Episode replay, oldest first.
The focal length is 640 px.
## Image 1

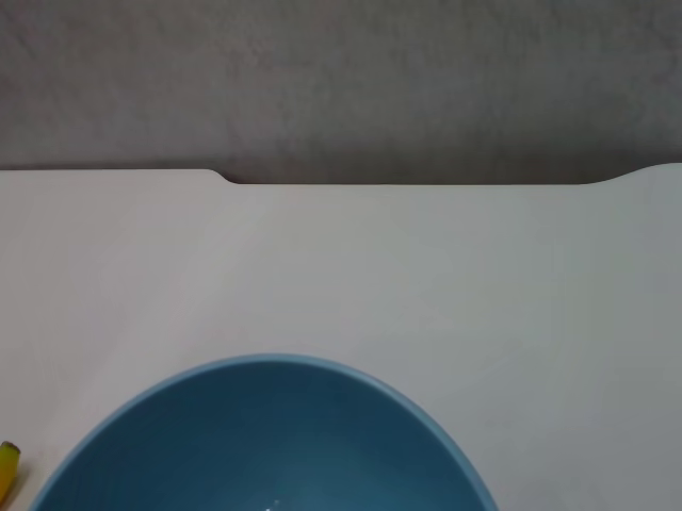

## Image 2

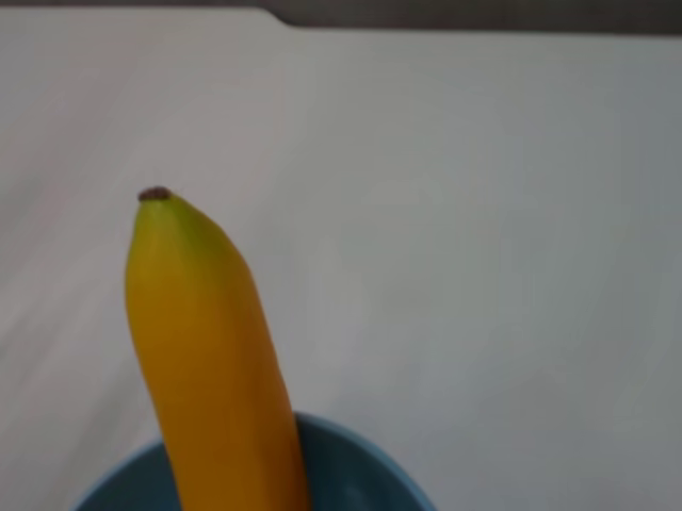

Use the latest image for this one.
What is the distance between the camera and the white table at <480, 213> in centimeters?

30.7 cm.

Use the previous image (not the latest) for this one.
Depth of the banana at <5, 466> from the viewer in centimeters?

35.2 cm.

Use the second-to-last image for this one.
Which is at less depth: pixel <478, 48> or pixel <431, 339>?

Pixel <431, 339>.

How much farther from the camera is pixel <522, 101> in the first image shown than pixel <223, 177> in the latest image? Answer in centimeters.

10.7 cm.

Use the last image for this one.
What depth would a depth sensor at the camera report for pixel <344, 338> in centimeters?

28.0 cm.

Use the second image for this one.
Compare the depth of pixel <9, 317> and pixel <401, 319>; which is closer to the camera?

Pixel <401, 319>.

